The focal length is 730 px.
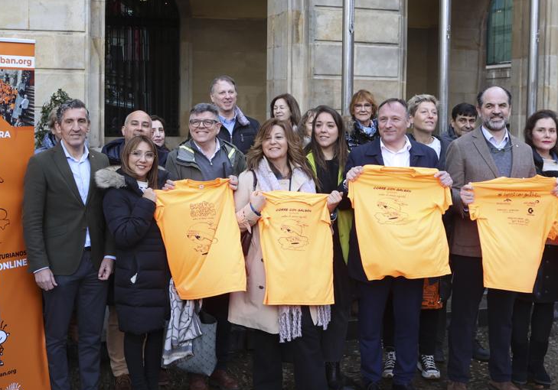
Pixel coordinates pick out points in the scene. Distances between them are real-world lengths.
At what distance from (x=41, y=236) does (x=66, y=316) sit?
585mm

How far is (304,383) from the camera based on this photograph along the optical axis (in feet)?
15.9

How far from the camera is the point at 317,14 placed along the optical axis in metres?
10.2

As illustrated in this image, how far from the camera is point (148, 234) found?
4771mm

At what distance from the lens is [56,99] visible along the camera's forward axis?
8.78 metres

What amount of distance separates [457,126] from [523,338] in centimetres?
203

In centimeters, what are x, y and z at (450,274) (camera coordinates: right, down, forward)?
(125, 58, 538)

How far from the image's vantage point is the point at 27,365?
477cm

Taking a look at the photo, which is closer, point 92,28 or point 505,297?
point 505,297

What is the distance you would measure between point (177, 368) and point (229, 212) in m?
1.65

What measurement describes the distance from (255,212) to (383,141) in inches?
42.7

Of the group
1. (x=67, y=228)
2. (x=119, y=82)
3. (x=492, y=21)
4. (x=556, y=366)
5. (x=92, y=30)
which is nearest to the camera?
(x=67, y=228)

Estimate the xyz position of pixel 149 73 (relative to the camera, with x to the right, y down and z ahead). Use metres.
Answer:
(-2.67, -2.52, 14.83)

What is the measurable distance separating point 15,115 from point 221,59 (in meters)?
10.6

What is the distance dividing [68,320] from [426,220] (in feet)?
8.21

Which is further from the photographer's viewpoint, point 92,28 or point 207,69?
point 207,69

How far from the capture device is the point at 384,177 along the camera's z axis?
195 inches

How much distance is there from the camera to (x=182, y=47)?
48.6 feet

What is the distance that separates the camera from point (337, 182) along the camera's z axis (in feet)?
17.0

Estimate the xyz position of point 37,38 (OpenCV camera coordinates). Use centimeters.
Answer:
(-301, -196, 891)

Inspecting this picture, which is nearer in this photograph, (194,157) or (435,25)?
(194,157)

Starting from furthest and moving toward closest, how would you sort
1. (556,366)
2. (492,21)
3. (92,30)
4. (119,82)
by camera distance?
1. (492,21)
2. (119,82)
3. (92,30)
4. (556,366)

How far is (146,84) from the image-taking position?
14843 millimetres
